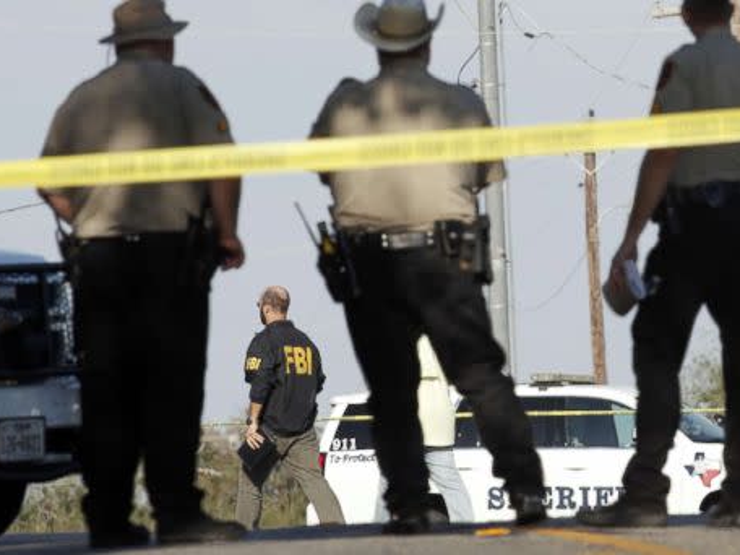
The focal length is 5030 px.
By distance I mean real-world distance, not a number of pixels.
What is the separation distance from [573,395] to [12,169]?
23.7 meters

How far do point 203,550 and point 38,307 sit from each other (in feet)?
16.8

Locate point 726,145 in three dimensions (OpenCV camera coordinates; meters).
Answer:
(1.25, -0.46, 17.68)

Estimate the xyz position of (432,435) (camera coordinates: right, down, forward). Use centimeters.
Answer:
(37, 93, 2951)

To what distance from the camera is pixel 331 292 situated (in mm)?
18266

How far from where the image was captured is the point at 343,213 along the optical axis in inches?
711

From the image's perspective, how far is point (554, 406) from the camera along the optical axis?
40434mm

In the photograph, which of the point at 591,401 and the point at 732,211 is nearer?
the point at 732,211

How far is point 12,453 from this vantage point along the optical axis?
20628mm

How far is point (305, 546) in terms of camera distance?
659 inches

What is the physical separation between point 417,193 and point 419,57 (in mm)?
570

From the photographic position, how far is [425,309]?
58.6ft

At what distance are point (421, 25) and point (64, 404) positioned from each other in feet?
12.0

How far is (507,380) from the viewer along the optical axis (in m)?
18.0

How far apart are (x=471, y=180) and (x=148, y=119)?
1.18m

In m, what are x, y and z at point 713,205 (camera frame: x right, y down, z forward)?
(1.21, -0.25, 17.70)

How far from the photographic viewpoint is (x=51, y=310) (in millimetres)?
21878

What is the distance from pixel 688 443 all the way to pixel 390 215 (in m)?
22.1

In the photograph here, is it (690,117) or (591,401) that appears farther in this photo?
(591,401)

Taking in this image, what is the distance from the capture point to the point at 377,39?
1812 centimetres

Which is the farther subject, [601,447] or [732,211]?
[601,447]
